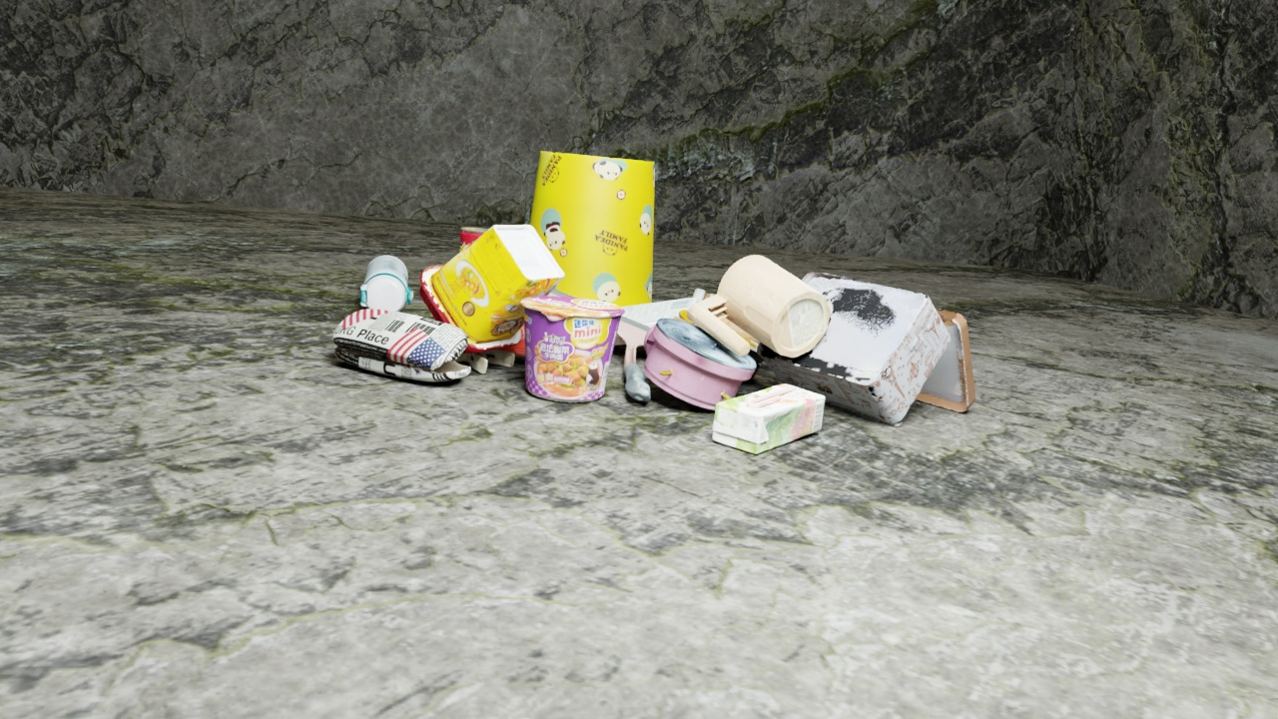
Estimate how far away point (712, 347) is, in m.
1.10
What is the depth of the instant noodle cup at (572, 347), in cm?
97.3
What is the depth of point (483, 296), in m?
0.97
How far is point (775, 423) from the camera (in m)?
0.86
